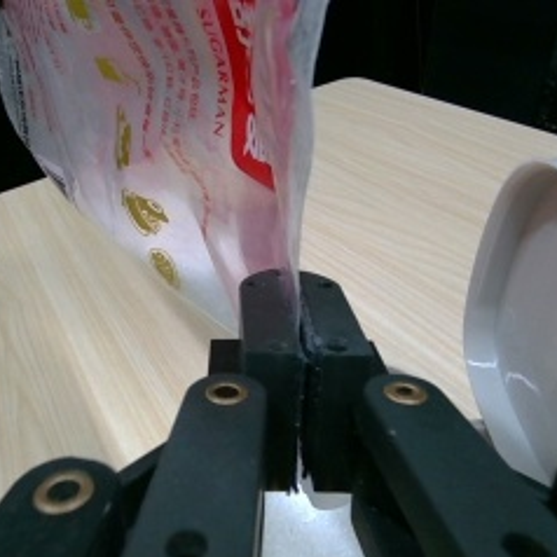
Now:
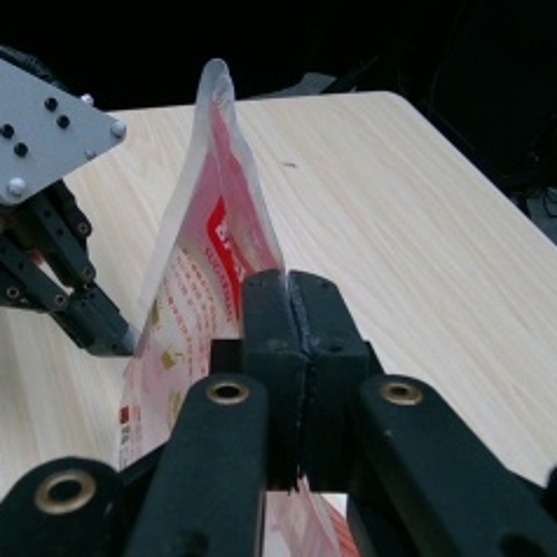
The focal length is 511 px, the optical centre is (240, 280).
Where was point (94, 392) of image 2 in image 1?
[121, 318]
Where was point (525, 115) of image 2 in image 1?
[520, 90]
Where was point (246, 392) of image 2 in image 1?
on the gripper
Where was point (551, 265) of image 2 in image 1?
[530, 142]
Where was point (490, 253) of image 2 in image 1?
[466, 149]
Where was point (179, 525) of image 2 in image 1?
on the gripper
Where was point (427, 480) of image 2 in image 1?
on the gripper
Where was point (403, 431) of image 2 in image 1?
on the gripper
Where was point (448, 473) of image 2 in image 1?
on the gripper
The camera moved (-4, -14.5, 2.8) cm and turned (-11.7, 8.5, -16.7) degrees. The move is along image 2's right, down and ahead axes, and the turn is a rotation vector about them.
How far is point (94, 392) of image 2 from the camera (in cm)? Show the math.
Match in image 1: (121, 318)
Lens distortion: small
Corrected for the turn = (121, 318) rotated by (11.7, -8.5, 16.7) degrees = (46, 164)
Shift in y = 164 − 392 = -228 px
Pixels from centre = 164 − 280 = -116 px
Depth = (focal length × move down − pixels from centre × move ahead) ÷ shift = (511 × (-14.5) − (-116) × 2.8) ÷ (-228) = (-7409.5 − (-324.8)) ÷ (-228) = -7084.7 ÷ (-228) = 31.1 cm
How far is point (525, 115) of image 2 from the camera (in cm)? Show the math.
Match in image 1: (520, 90)
Lens distortion: small
Corrected for the turn = (520, 90) rotated by (11.7, -8.5, 16.7) degrees = (504, 64)
Shift in y = 64 − 115 = -51 px
Pixels from centre = 64 − 280 = -216 px
Depth = (focal length × move down − pixels from centre × move ahead) ÷ shift = (511 × (-14.5) − (-216) × 2.8) ÷ (-51) = (-7409.5 − (-604.8)) ÷ (-51) = -6804.7 ÷ (-51) = 133.4 cm
